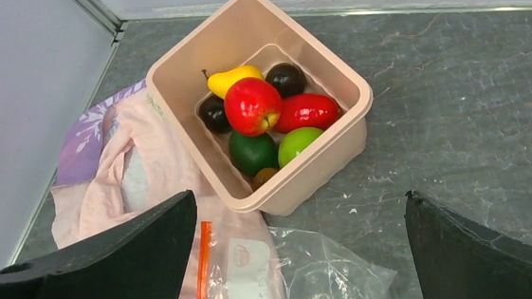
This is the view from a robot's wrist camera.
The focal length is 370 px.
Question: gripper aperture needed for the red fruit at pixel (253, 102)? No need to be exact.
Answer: approximately 75 millimeters

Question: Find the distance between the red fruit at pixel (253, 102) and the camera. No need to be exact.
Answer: approximately 488 millimeters

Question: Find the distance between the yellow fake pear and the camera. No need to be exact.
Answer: approximately 572 millimeters

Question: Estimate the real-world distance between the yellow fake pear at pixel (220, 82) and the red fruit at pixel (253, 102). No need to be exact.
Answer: approximately 115 millimeters

